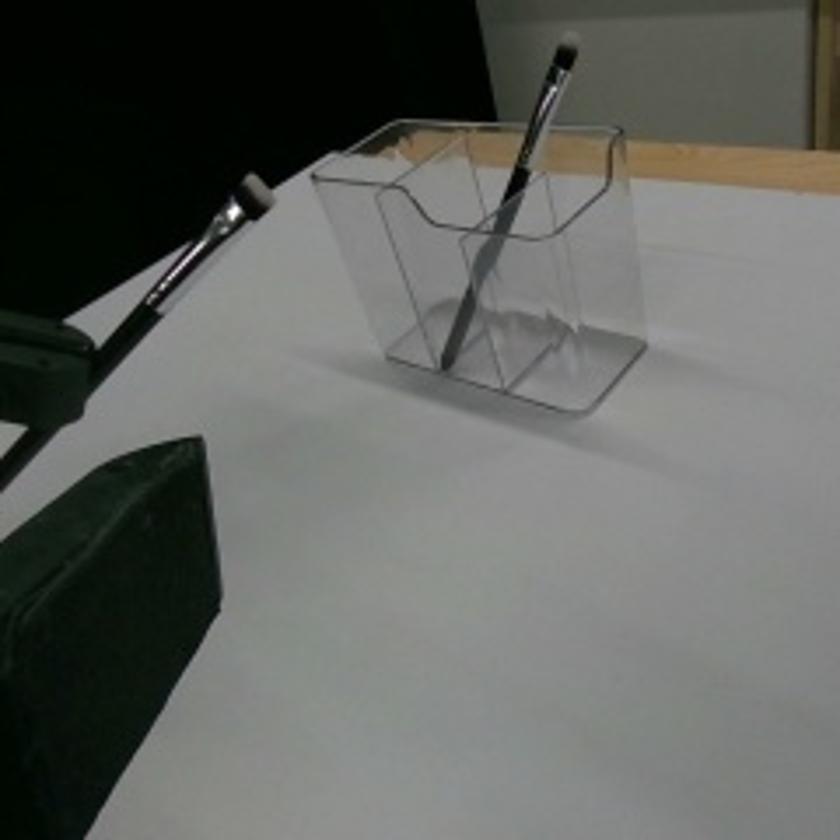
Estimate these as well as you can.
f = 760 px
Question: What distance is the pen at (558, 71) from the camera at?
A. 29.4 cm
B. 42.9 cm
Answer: A

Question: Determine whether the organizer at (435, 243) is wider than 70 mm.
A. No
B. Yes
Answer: B

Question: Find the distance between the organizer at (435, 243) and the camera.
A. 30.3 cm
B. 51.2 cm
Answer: A

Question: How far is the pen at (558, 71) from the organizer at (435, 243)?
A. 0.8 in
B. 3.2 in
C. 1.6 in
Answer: B

